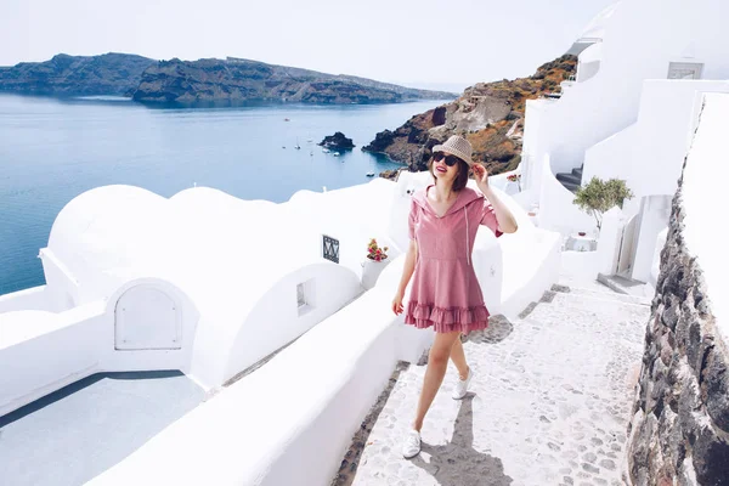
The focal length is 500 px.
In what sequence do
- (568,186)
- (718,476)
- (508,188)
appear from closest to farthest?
(718,476), (568,186), (508,188)

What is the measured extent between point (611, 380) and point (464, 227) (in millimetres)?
2308

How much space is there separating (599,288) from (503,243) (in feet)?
13.0

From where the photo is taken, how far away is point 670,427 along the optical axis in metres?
2.00

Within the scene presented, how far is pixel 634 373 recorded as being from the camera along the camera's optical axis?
13.5 feet

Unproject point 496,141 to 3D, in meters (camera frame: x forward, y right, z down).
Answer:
(41.28, 10.80, -8.31)

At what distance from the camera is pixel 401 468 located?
119 inches

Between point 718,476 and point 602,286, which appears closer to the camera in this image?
point 718,476

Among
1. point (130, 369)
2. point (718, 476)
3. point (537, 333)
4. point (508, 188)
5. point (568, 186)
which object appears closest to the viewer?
point (718, 476)

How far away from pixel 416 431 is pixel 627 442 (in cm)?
132

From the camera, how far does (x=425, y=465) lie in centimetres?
304

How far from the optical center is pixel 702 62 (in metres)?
16.6

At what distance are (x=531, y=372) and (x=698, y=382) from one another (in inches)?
104

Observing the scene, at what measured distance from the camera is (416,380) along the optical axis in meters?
3.92

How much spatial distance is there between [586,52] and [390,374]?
23.5 metres

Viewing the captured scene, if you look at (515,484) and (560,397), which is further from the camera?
(560,397)

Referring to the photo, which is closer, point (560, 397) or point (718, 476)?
point (718, 476)

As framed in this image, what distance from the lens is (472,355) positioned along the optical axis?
176 inches

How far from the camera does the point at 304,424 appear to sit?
2.65m

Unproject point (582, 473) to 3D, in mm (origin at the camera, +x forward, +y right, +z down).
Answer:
(3012, 1304, 1376)

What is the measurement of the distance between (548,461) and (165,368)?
6.71 m

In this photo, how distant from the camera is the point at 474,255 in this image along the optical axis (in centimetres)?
511

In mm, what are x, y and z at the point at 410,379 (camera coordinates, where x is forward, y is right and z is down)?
(3936, 356, 1068)
